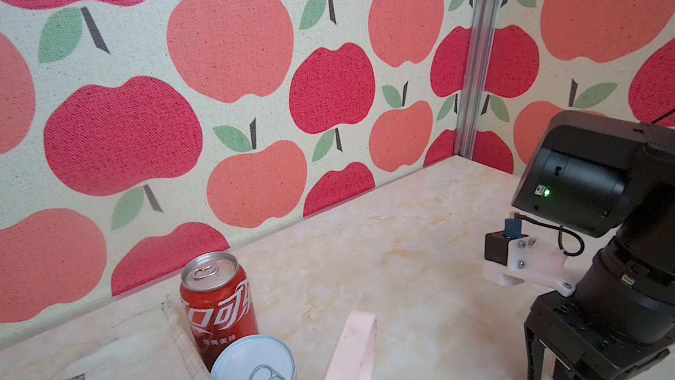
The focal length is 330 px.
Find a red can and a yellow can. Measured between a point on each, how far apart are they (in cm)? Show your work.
Red can: at (215, 287), depth ~ 30.3 cm
Yellow can: at (255, 368), depth ~ 29.3 cm
Gap across the image ~ 7.5 cm
Depth gap = 30.3 - 29.3 = 1.0 cm
Total distance = sqrt(gap across the image**2 + depth gap**2) = sqrt(7.5**2 + 1.0**2) = 7.6 cm
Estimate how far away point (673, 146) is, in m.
0.185
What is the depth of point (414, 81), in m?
0.691
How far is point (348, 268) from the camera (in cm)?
48.9
